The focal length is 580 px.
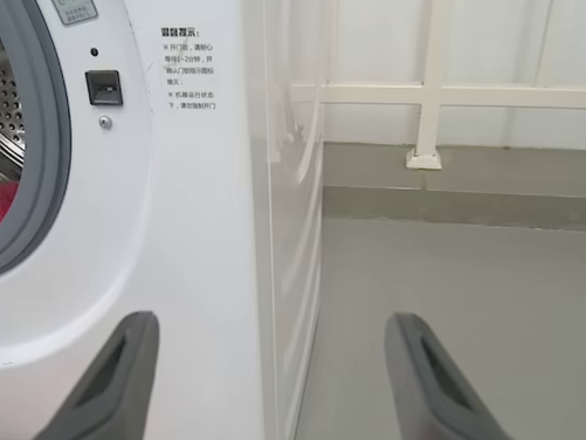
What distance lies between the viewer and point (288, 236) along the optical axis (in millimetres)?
519

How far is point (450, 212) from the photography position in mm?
1235

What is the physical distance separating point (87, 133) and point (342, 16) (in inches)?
37.19

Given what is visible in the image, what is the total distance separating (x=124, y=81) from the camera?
368 mm

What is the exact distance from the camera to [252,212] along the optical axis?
0.382 m

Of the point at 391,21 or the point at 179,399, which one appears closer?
the point at 179,399

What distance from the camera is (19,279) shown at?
464 mm

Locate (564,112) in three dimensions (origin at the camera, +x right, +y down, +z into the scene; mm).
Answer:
(602, -238, 1340)

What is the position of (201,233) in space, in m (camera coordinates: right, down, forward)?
(-0.064, 0.010, 0.394)

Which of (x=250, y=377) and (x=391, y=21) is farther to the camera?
(x=391, y=21)

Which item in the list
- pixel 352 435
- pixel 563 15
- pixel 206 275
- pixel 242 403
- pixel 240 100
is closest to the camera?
pixel 240 100

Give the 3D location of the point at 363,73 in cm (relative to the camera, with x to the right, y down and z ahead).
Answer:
(14.8, -31.8, 128.2)

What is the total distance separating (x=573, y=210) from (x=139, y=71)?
1062mm

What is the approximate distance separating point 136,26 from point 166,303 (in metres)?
0.199

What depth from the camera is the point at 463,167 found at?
4.301 ft

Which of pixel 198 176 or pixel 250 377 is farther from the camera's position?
pixel 250 377

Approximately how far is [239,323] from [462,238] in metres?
0.817

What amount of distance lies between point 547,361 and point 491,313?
124 mm

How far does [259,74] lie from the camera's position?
1.188ft

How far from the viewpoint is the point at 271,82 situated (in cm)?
40.1

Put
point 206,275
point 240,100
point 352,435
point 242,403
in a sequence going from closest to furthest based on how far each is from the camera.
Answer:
point 240,100 < point 206,275 < point 242,403 < point 352,435

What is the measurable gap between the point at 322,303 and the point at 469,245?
0.342 m

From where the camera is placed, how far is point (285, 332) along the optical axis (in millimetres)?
542
